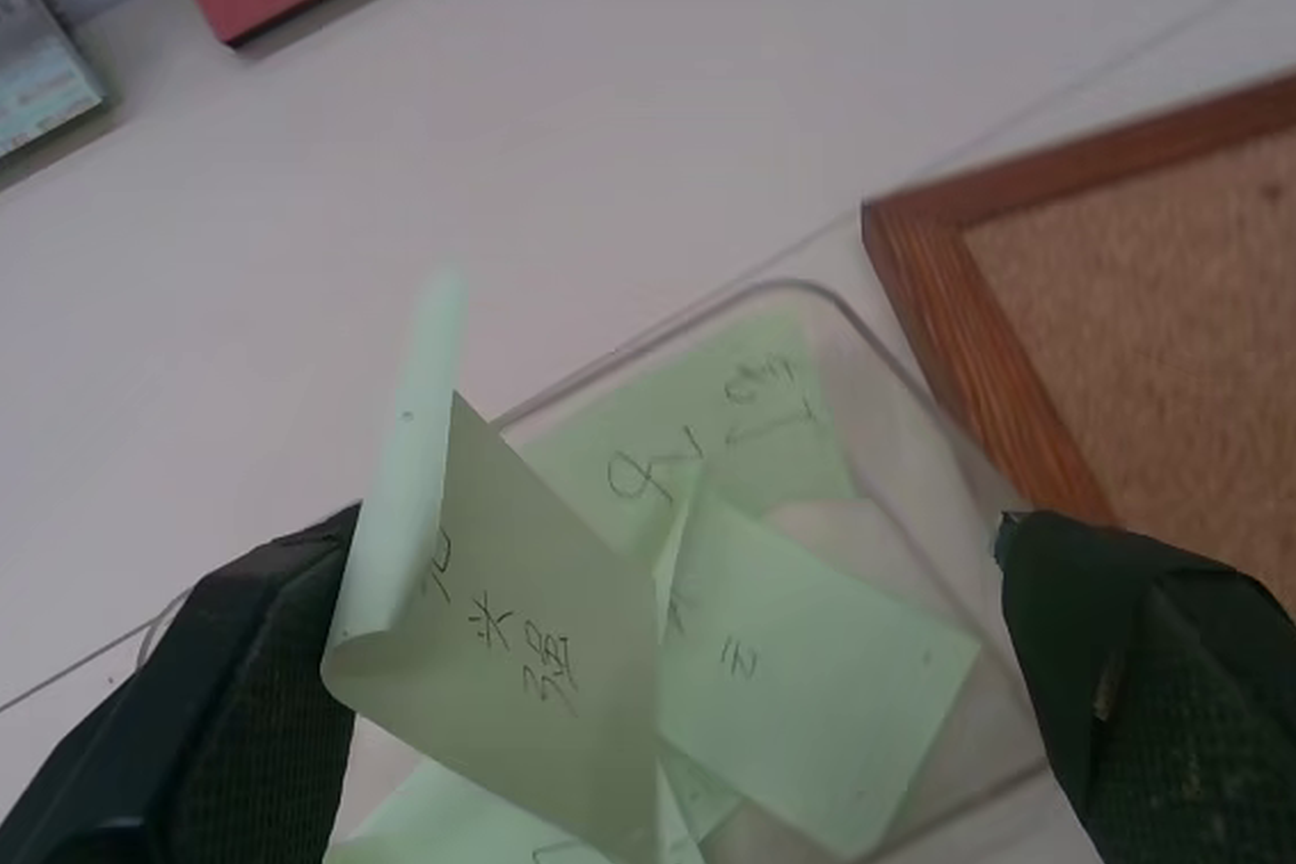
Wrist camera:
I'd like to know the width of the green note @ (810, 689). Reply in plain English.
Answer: The width across the green note @ (810, 689) works out to 57 millimetres.
